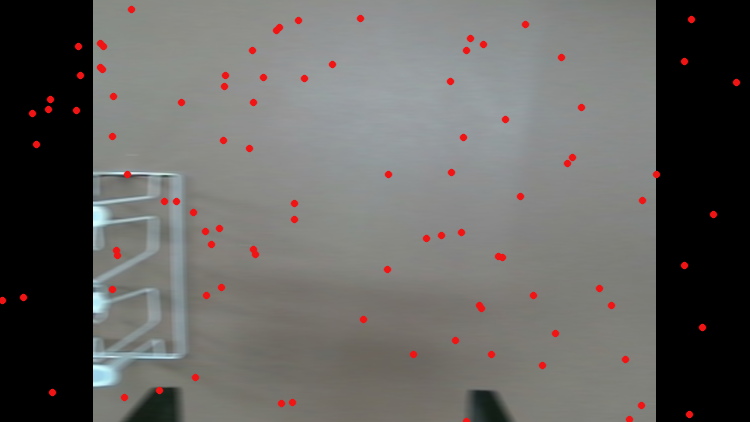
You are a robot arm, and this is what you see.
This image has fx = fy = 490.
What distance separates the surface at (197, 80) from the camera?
57.4 cm
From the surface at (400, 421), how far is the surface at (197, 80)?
48.2 cm
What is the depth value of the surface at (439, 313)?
59.5 cm
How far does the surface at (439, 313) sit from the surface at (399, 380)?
9.8 cm
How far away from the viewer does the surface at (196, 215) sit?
58.8 cm
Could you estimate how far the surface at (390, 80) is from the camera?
57.1 cm
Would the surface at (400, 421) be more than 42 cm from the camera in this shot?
yep
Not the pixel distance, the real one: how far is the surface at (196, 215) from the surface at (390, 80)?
28.2 cm
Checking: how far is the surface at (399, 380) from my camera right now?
60.3 cm
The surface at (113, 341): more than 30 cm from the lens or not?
yep
